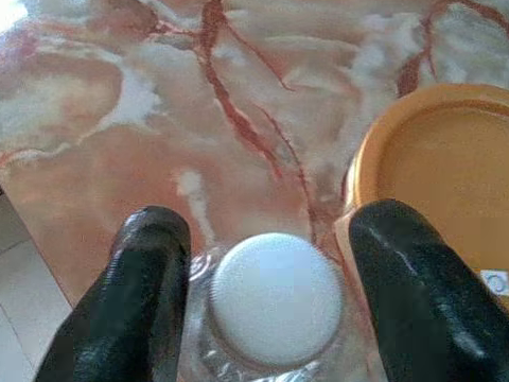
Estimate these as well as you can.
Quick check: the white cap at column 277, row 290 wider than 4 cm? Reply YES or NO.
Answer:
NO.
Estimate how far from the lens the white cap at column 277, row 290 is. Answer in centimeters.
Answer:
8.8 cm.
